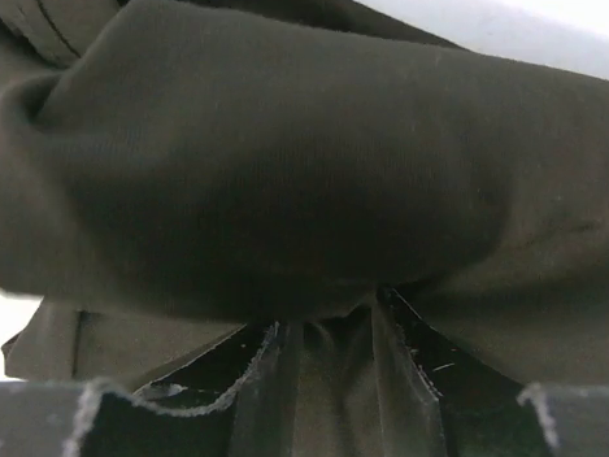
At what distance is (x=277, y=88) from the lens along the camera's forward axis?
0.412ft

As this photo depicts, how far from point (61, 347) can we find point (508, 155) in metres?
0.157

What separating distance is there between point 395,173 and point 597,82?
0.055m

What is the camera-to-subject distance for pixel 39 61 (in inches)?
5.61

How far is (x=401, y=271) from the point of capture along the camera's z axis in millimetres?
132

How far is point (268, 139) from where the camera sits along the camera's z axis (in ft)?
0.407

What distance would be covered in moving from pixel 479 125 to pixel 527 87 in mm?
14

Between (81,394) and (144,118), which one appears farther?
(144,118)

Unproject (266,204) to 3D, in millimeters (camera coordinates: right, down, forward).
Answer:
(-9, -6, 126)

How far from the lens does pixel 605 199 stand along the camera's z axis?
12.3cm

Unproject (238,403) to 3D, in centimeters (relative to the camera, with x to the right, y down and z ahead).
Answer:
(-0.8, 2.2, 6.5)

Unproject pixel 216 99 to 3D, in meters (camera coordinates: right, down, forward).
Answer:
(-0.022, -0.032, 0.127)

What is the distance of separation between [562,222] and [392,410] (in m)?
0.069

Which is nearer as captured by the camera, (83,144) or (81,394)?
(81,394)

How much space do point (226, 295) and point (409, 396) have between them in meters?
0.072

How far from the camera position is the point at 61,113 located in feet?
0.434

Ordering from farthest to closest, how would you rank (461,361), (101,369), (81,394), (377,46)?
(101,369), (377,46), (461,361), (81,394)

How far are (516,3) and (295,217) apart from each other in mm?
74

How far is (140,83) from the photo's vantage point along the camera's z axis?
0.426 ft

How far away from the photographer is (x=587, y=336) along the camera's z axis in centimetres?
13.8

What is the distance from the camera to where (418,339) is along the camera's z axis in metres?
0.097

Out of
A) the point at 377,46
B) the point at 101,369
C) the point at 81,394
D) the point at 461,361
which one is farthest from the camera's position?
the point at 101,369
